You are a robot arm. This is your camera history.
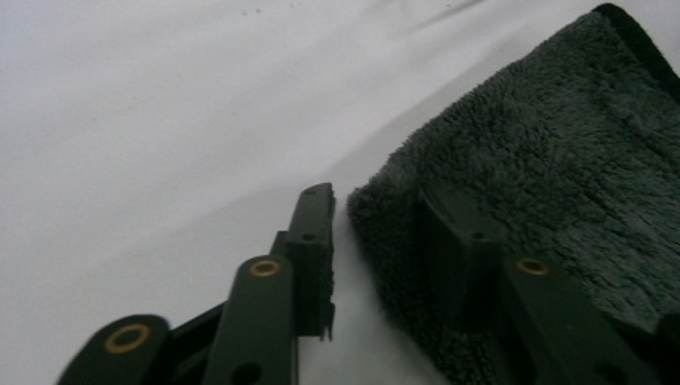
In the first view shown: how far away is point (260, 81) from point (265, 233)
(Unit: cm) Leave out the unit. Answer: 6.2
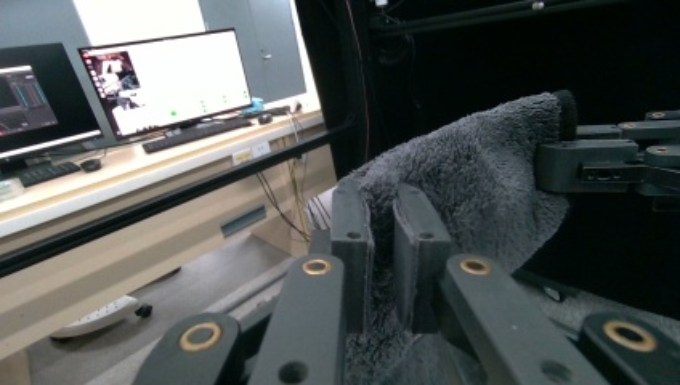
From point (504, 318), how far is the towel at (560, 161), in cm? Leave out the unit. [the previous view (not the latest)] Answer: 6.9
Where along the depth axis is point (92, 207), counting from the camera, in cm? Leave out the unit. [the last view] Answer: 107.6
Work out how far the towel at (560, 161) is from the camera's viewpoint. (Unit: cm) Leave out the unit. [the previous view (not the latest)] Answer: 11.2
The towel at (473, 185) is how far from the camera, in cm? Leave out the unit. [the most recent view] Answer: 14.8
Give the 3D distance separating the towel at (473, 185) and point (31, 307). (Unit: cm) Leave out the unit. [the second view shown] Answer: 141.2
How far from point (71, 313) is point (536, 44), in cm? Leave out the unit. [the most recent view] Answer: 168.3
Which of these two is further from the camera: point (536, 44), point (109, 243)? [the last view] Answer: point (109, 243)
